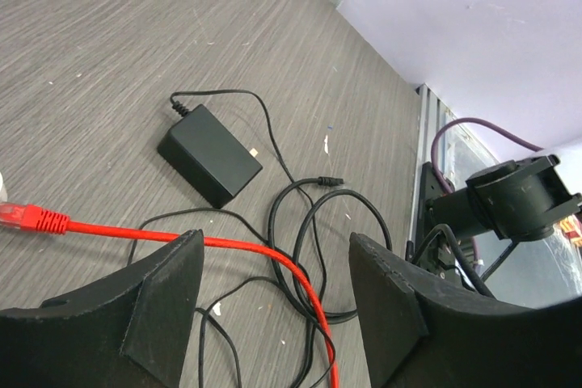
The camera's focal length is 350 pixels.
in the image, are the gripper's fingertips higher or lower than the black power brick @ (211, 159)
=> The gripper's fingertips are lower in the image.
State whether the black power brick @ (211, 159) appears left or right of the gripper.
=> Should be left.
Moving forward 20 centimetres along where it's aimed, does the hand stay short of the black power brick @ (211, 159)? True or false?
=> False.
